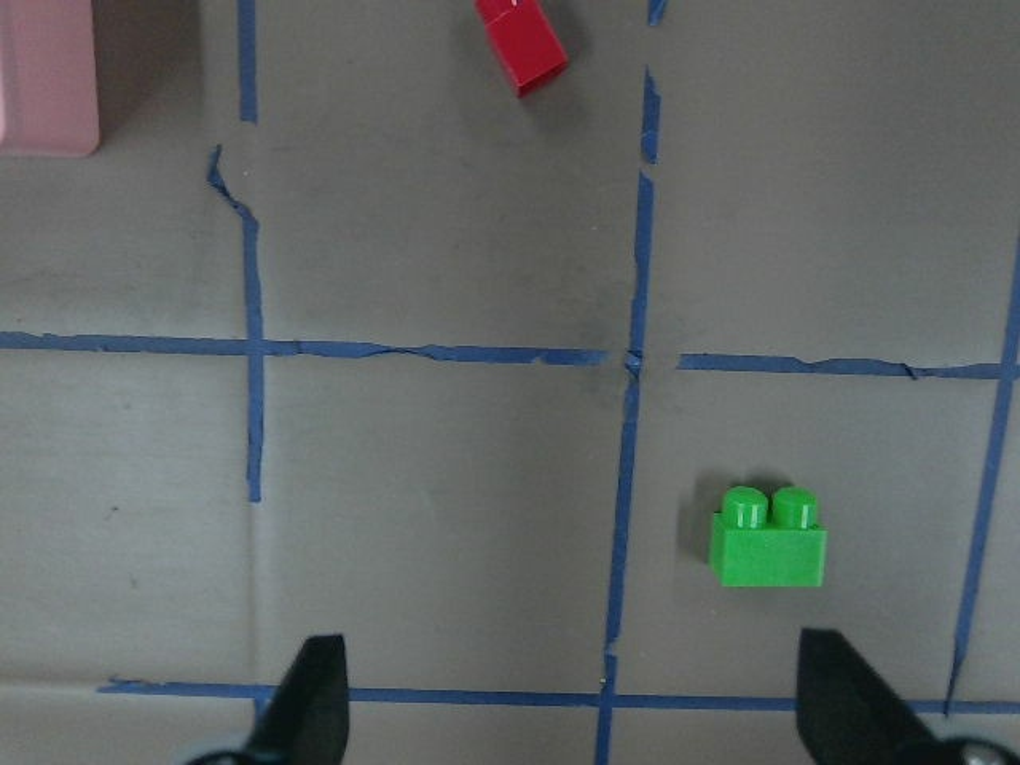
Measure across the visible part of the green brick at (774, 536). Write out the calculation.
True size ≈ 6.9 cm
Edge pixels: (713, 536), (826, 536)
Size in pixels = 826 - 713 = 113 px
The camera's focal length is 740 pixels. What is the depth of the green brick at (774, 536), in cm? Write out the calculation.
Distance from the camera = focal length · true size / size in pixels = 740 · 6.9 / 113 = 45.2 cm
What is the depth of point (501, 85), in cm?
43.3
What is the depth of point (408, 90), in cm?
43.4
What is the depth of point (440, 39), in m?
0.43
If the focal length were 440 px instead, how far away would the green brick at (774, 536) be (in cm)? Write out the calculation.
Distance from the camera = focal length · true size / size in pixels = 440 · 6.9 / 113 = 26.9 cm
